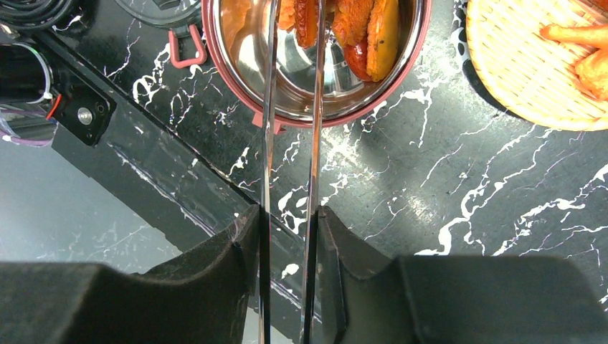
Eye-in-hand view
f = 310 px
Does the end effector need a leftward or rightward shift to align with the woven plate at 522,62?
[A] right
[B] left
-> [A] right
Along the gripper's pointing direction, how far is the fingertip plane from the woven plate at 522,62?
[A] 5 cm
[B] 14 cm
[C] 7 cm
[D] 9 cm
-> [B] 14 cm
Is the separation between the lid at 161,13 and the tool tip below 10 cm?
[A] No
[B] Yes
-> [A] No
